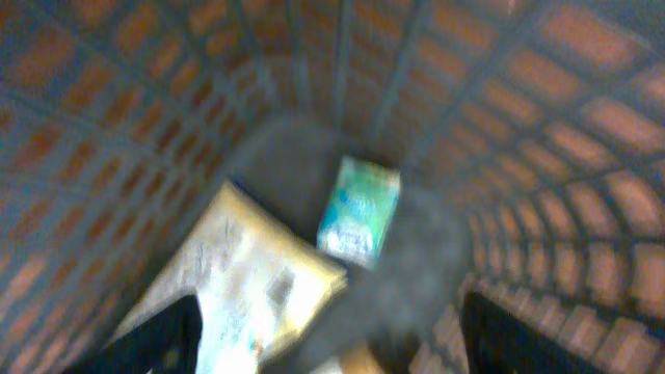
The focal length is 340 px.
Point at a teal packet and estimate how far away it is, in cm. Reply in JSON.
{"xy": [366, 191], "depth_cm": 29.9}
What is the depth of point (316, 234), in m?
0.30
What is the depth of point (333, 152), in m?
0.31
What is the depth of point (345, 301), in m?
0.29
